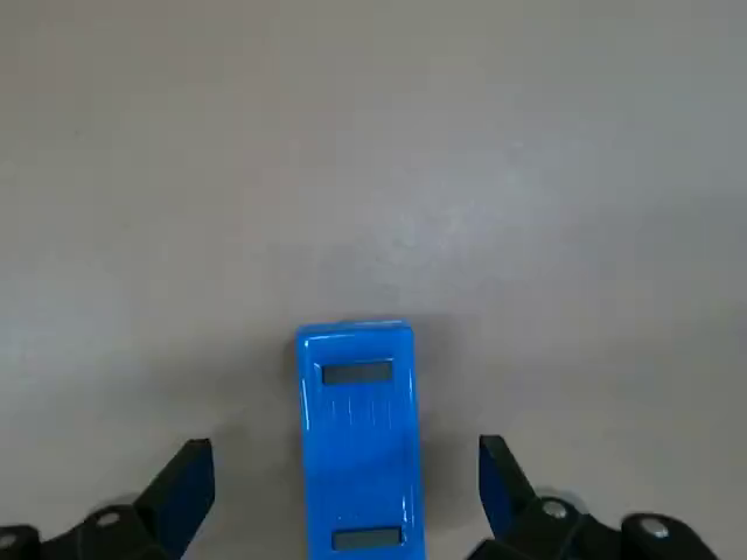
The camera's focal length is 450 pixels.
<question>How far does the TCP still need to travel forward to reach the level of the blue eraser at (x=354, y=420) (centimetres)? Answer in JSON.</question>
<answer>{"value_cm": 3.7}</answer>
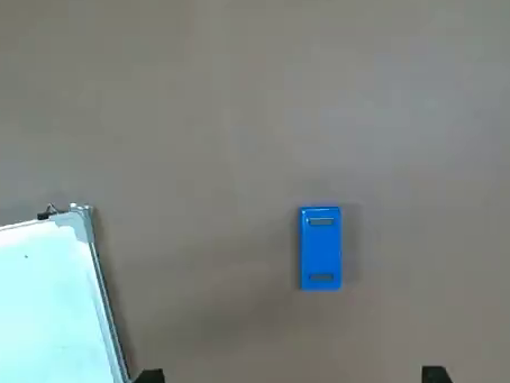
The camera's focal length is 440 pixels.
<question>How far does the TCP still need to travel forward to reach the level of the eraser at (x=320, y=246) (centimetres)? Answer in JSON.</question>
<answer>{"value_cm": 40.2}</answer>
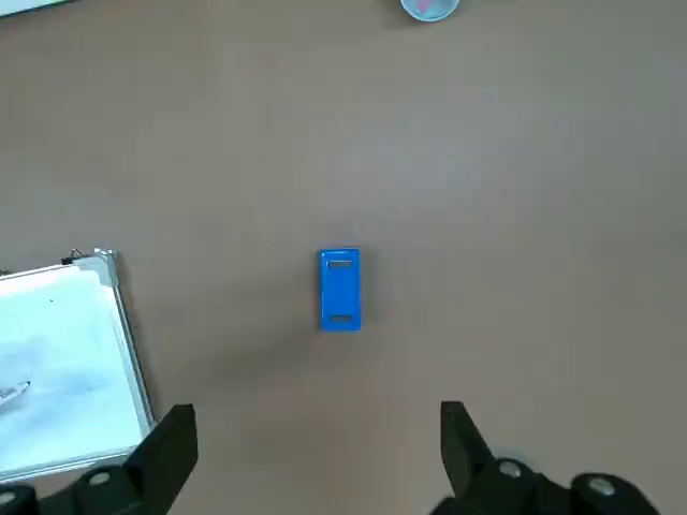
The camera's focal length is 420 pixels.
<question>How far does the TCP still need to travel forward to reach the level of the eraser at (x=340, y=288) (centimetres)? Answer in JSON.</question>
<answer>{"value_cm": 38.5}</answer>
